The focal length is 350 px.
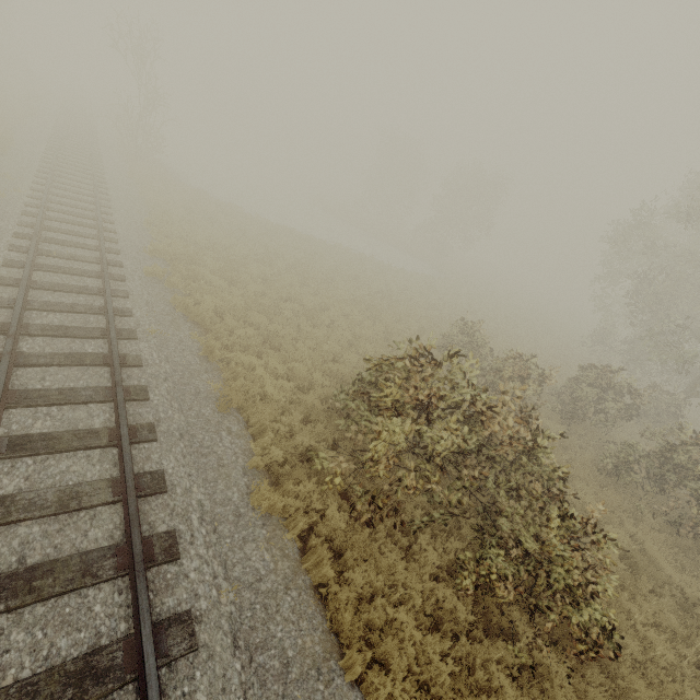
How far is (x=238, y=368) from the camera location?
341 inches

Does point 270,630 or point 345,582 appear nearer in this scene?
point 270,630

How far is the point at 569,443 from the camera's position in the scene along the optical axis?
12375mm

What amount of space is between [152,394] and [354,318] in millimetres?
9637

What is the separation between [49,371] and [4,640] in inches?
169

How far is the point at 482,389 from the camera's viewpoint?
6484 millimetres

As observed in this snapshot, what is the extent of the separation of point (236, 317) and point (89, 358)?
4.92 meters

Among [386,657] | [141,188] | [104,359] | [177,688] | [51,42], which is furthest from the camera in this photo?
[51,42]

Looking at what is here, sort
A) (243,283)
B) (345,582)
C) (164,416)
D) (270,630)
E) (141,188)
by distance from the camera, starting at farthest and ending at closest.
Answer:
(141,188), (243,283), (164,416), (345,582), (270,630)

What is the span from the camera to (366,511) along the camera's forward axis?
6.36 metres

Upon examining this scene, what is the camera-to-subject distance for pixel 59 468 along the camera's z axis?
16.0ft

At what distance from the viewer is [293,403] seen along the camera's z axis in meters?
9.04

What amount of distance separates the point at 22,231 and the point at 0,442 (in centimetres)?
845

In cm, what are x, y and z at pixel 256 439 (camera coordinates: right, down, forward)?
(-200, 191, 749)

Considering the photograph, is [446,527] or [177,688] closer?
[177,688]

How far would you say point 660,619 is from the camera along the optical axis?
6.98 metres

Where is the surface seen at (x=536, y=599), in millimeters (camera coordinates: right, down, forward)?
(2787, 3735, 5230)

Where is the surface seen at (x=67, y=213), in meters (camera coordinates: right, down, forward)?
(-9.88, -4.76, 12.23)

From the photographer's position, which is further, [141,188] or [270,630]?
[141,188]
